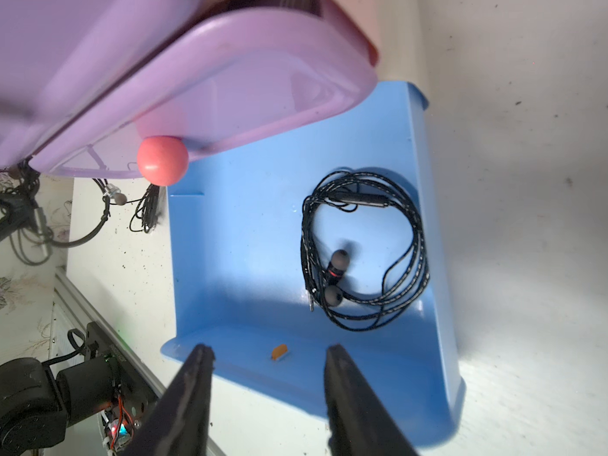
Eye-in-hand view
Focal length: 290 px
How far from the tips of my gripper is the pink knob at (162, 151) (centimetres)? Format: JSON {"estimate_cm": 9}
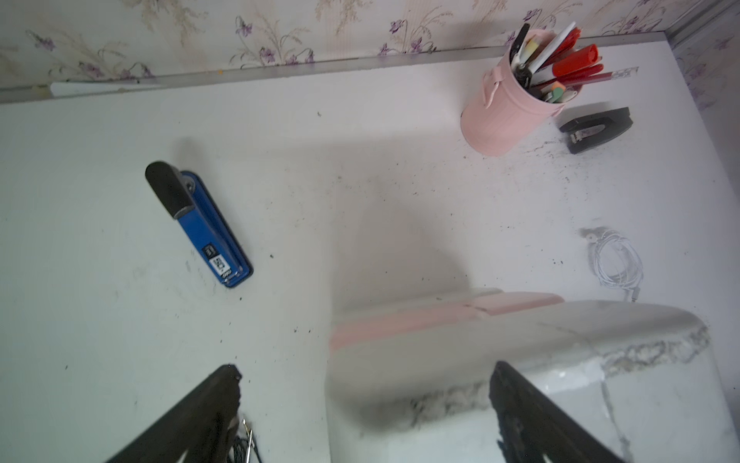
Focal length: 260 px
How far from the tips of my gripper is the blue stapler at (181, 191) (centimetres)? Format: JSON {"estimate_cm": 29}
